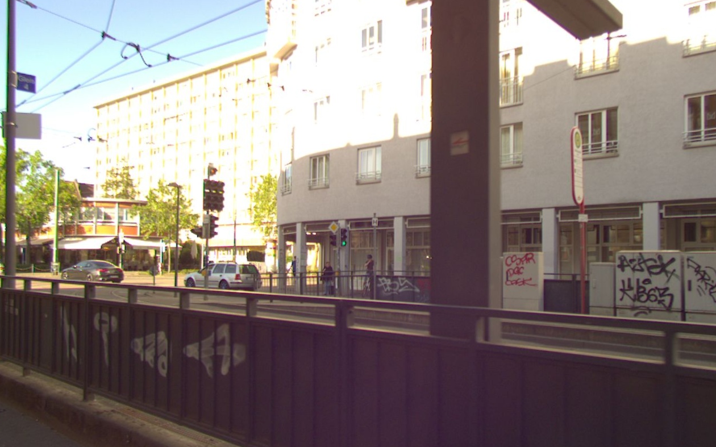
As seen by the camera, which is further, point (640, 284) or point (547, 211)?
point (547, 211)

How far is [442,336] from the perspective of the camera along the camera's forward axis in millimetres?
11640

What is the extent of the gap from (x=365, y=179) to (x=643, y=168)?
464 inches

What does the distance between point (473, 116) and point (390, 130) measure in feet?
74.4

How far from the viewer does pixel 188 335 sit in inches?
464

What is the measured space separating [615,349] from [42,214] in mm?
64422

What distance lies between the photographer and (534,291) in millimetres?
12228

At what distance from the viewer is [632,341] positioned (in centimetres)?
943

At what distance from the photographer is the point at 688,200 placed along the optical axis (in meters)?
17.1

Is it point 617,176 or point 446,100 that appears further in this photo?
point 617,176

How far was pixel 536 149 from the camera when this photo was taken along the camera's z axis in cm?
2038

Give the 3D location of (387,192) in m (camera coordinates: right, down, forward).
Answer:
(1.28, -1.28, 24.63)

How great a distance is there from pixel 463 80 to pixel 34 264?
8511cm

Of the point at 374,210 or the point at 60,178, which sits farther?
the point at 60,178

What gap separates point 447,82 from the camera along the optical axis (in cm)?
249

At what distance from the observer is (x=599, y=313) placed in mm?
11312

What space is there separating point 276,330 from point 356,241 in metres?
17.6

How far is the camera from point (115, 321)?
14.8 m

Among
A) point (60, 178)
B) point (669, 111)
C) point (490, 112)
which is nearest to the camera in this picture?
point (490, 112)

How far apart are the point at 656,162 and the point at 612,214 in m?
3.84

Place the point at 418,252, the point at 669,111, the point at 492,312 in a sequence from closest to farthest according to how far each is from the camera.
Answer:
1. the point at 492,312
2. the point at 669,111
3. the point at 418,252

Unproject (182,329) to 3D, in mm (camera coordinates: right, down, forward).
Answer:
(-4031, 2371, 12937)

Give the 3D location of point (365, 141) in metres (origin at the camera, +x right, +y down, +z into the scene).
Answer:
(0.32, -3.58, 25.66)
